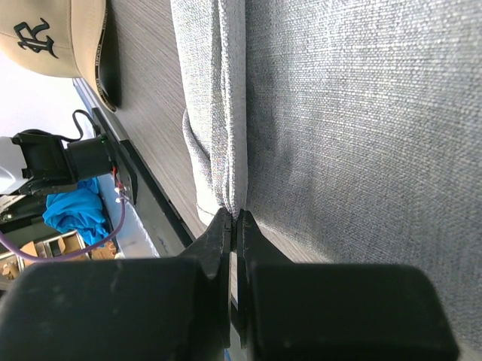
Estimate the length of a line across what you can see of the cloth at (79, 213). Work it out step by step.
True span ≈ 15.4 cm
Edge pixels: (45, 221), (101, 209)
Apparent span = √((101 - 45)² + (221 - 209)²) = 57 px
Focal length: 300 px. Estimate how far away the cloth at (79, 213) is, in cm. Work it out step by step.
Depth = focal length · true span / apparent span = 300 · 15.4 / 57 = 81.1 cm
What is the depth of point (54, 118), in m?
0.704
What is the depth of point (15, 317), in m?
0.031
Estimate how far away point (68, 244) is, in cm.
378.0
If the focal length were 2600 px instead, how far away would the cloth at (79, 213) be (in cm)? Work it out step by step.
Depth = focal length · true span / apparent span = 2600 · 15.4 / 57 = 702.5 cm
